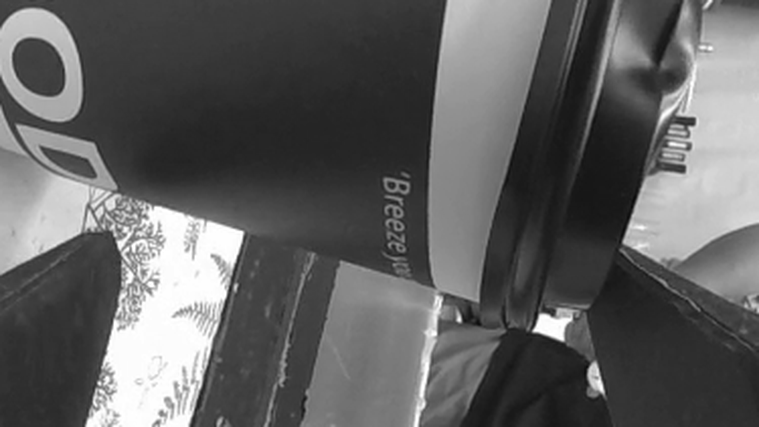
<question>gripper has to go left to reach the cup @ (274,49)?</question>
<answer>yep</answer>
